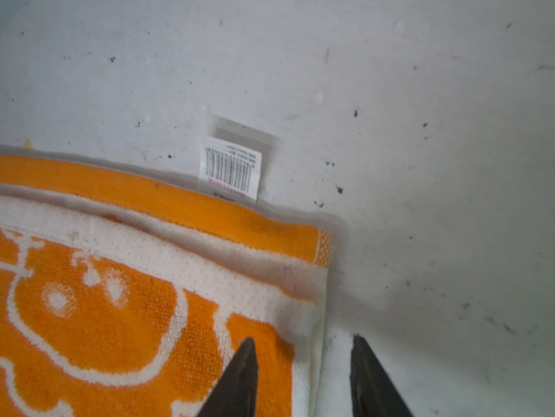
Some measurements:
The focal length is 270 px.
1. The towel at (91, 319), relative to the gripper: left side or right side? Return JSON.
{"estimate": "left"}
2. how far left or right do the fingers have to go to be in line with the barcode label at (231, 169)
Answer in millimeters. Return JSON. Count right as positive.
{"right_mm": -31}
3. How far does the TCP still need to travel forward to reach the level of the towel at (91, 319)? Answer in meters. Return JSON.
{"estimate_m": 0.037}
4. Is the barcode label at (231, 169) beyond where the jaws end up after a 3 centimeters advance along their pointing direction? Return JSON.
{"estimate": true}
